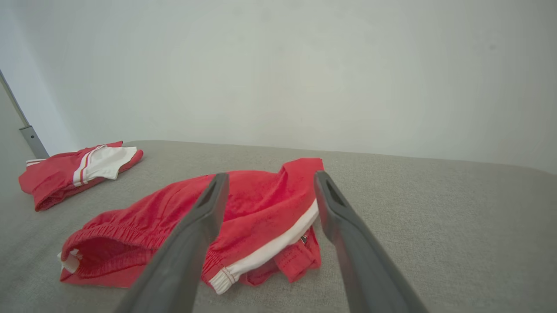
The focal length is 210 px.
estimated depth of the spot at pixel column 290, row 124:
0.618 meters
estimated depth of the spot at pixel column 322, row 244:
0.233 meters
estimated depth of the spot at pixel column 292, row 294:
0.193 meters
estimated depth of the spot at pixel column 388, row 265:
0.063 meters
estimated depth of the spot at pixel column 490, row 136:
0.477 meters
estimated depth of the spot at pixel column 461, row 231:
0.234 meters
